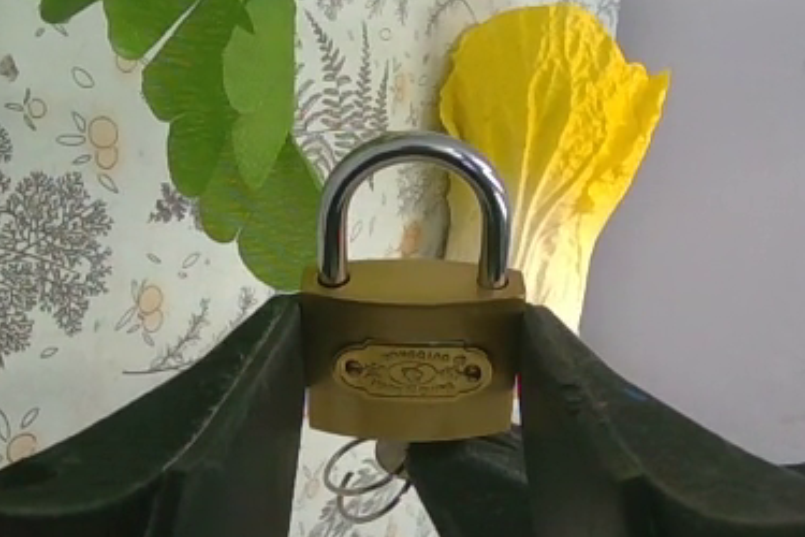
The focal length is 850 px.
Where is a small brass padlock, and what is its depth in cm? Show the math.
Pixel: (408, 340)
Endpoints: (413, 134), (413, 439)
Apparent size = 439 − 134 = 305 px
Physical size ≈ 5.0 cm
Depth = focal length × physical size ÷ apparent size = 850 × 5.0 ÷ 305 = 13.9 cm
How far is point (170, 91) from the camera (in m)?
0.15
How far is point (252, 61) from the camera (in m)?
0.15
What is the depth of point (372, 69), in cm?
38.6
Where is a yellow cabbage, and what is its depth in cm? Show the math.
Pixel: (544, 93)
Endpoints: (441, 115), (627, 188)
Apparent size = √((627 − 441)² + (188 − 115)²) = 200 px
Physical size ≈ 10.4 cm
Depth = focal length × physical size ÷ apparent size = 850 × 10.4 ÷ 200 = 44.2 cm
